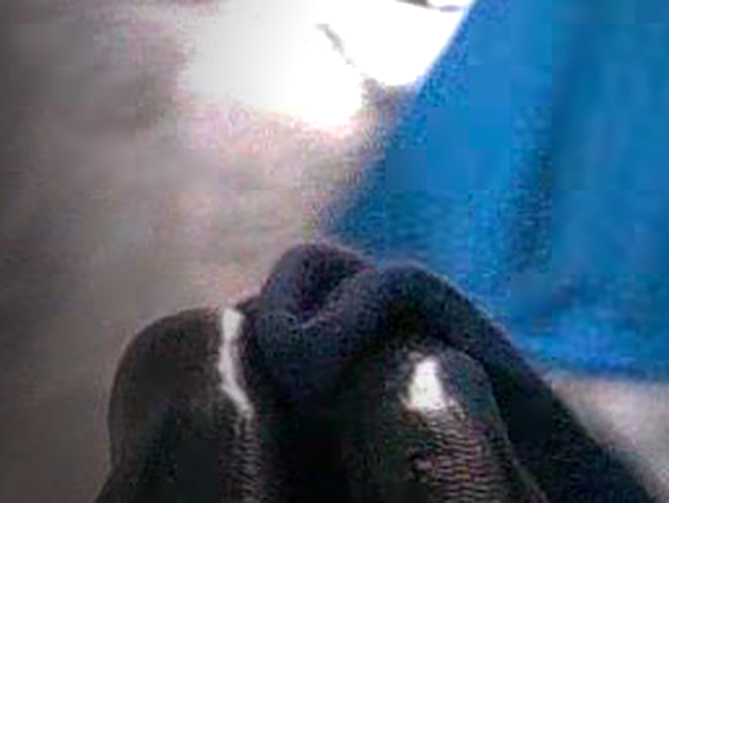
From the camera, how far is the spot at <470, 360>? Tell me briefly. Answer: From where the picture was taken, the spot at <470, 360> is about 8.2 cm away.
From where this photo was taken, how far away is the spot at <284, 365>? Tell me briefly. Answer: The range from the camera to the spot at <284, 365> is 8.2 cm.
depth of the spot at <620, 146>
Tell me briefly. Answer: The distance from the camera to the spot at <620, 146> is 78.7 cm.
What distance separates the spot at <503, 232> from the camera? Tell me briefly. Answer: The depth of the spot at <503, 232> is 72.4 cm.
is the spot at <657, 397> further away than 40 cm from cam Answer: Yes.
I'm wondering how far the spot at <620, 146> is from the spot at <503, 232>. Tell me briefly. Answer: From the spot at <503, 232> to the spot at <620, 146> it is 12.7 cm.
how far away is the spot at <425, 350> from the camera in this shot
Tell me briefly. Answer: Measured from the camera, the spot at <425, 350> is 8.0 cm away.
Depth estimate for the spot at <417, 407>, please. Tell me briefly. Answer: The spot at <417, 407> is at a depth of 7.3 cm.
